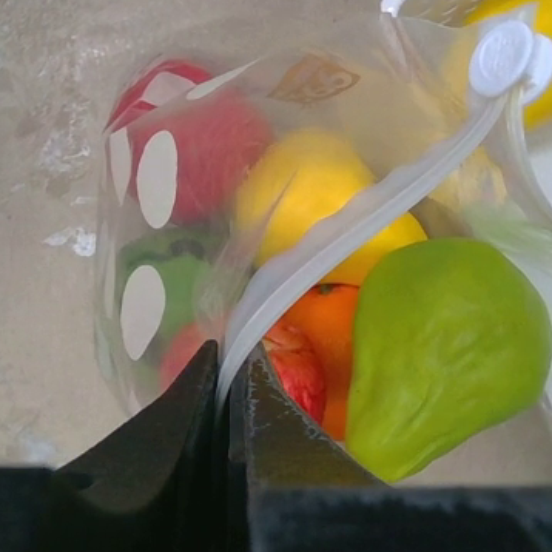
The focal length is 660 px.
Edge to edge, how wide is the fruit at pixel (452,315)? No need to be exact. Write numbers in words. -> Seven centimetres
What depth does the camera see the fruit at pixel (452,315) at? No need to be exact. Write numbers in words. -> Twenty-two centimetres
